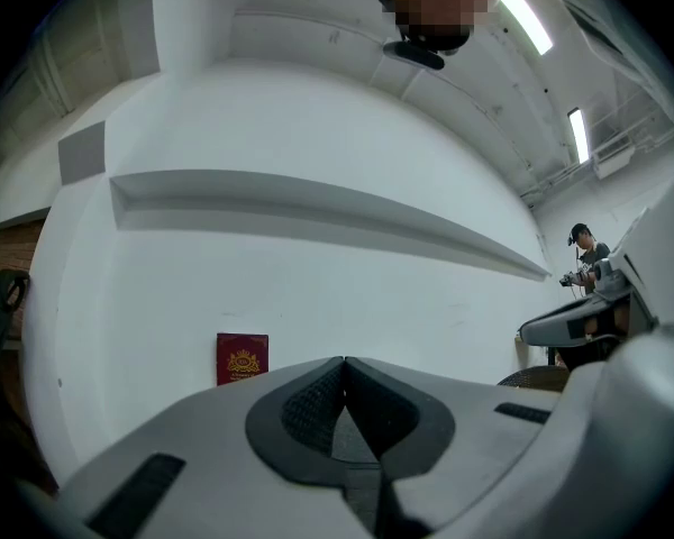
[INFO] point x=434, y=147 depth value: 102.3 cm
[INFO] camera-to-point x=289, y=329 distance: 54.2 cm
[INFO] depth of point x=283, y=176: 52.4 cm
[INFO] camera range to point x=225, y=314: 48.9 cm
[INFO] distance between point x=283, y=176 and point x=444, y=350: 104.3 cm
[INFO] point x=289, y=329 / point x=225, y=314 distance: 21.7 cm
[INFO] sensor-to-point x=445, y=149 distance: 111.0 cm
